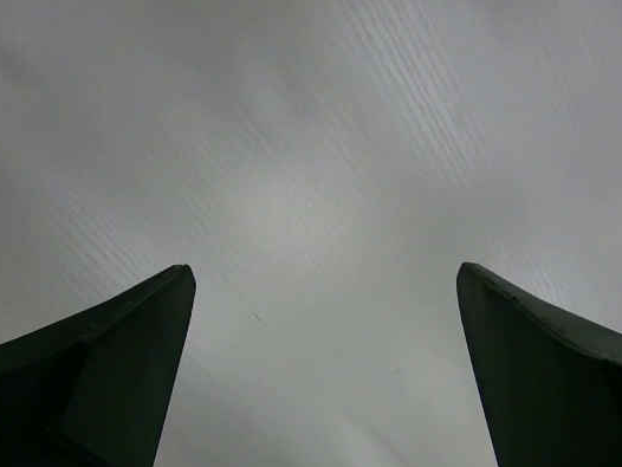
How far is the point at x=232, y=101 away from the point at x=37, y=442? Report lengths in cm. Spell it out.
Twenty-one centimetres.

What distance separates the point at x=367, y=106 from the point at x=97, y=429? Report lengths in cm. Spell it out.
Twenty-three centimetres.

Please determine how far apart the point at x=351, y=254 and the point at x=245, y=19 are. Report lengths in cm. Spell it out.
Fifteen centimetres.

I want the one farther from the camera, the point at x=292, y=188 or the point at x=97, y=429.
The point at x=292, y=188.

